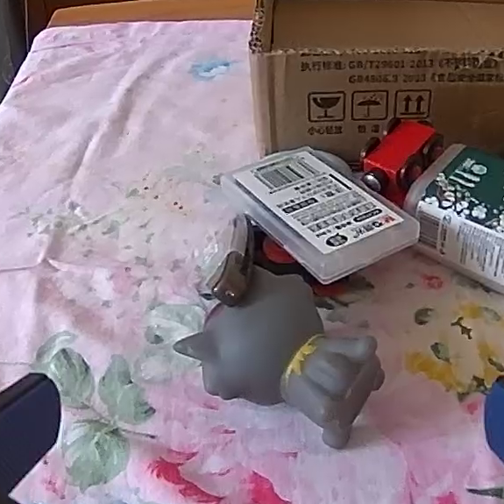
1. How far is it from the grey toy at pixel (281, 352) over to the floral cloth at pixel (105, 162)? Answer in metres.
0.209 m
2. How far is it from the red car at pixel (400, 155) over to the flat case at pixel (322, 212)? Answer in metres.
0.056 m
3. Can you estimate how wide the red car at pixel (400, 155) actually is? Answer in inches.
1.1 in
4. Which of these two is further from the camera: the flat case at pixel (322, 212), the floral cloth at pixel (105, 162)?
the floral cloth
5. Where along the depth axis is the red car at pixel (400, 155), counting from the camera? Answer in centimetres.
31.8 cm
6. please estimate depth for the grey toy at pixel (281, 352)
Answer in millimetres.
240 mm
